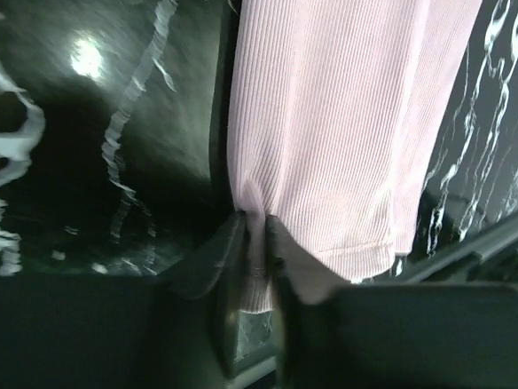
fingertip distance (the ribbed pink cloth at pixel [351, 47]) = 3.5 inches
